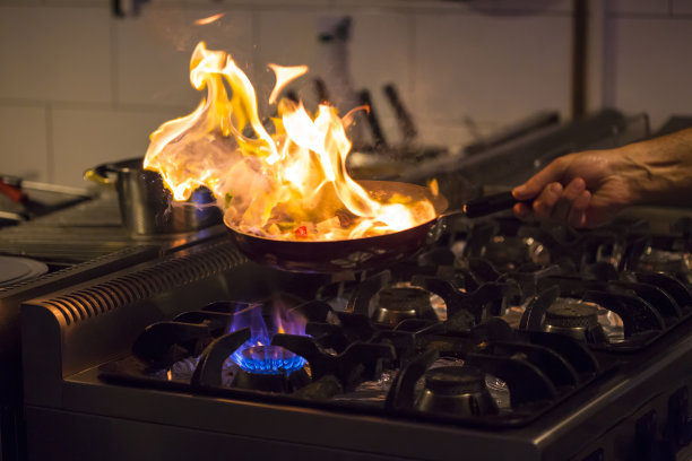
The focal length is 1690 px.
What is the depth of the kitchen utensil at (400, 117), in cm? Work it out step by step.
Endpoints: (389, 83), (413, 141)
Actual size ≈ 13.0 cm
Size in pixels = √((413 − 389)² + (141 − 83)²) = 63 px
Distance from the camera = focal length × actual size ÷ size in pixels = 1690 × 13.0 ÷ 63 = 348.7 cm
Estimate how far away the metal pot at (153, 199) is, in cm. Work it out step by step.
Endpoints: (86, 170), (208, 227)
Actual size ≈ 17.9 cm
Size in pixels = √((208 − 86)² + (227 − 170)²) = 135 px
Distance from the camera = focal length × actual size ÷ size in pixels = 1690 × 17.9 ÷ 135 = 224.1 cm
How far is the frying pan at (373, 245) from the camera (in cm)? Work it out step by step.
Endpoints: (228, 227), (516, 201)
Actual size ≈ 33.7 cm
Size in pixels = √((516 − 228)² + (227 − 201)²) = 289 px
Distance from the camera = focal length × actual size ÷ size in pixels = 1690 × 33.7 ÷ 289 = 197.1 cm
